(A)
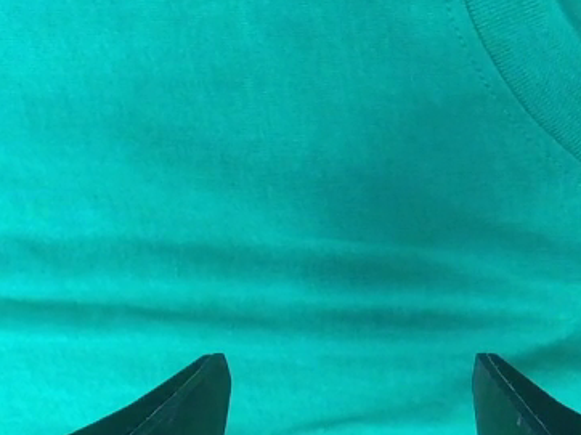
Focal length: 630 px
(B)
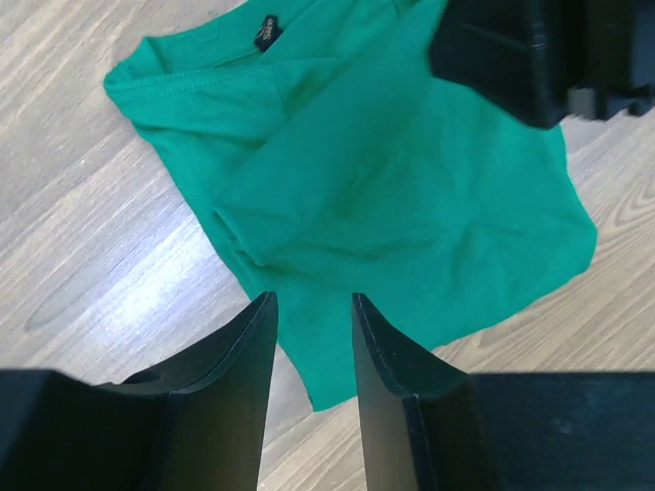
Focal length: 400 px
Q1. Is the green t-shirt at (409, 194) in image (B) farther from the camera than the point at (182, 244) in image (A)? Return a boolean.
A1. true

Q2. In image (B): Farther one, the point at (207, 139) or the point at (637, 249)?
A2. point at (637, 249)

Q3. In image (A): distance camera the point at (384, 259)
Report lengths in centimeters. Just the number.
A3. 18

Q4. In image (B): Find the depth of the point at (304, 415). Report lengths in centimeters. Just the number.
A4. 27

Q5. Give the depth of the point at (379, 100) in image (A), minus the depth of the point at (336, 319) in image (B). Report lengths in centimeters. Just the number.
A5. -7

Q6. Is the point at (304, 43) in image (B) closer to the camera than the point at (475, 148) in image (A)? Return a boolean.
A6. false

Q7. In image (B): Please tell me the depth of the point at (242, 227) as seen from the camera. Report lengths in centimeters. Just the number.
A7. 18

